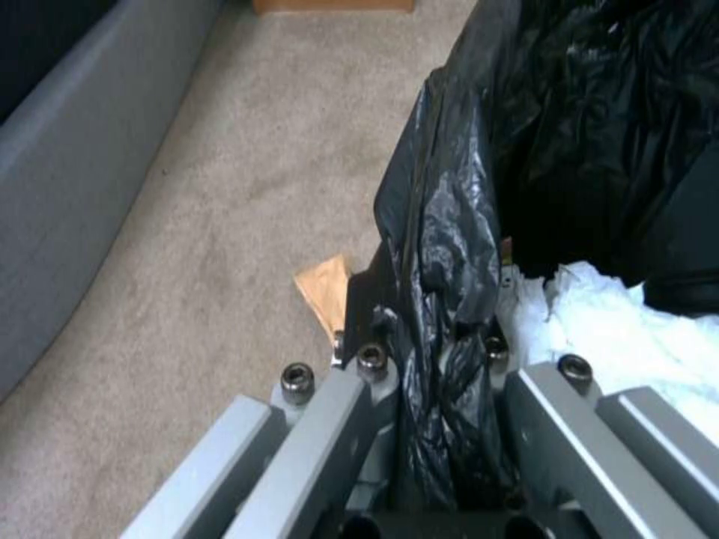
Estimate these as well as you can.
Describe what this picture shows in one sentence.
A gripper with grey fingers is at the edge of a black plastic bag holding crumpled white material, with a beige carpet and a grey upholstered-looking surface to the left.
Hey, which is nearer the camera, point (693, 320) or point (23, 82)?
point (693, 320)
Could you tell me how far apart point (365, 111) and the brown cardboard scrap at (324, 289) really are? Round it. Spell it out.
thirty-five centimetres
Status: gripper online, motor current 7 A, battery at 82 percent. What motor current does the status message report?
7 A
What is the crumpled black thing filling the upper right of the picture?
A black plastic bag
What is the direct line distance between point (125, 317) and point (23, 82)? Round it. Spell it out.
twenty-five centimetres
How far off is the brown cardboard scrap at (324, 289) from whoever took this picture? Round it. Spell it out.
forty-one centimetres
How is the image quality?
The image is a little soft and grainy, and the white material on the right is very bright.
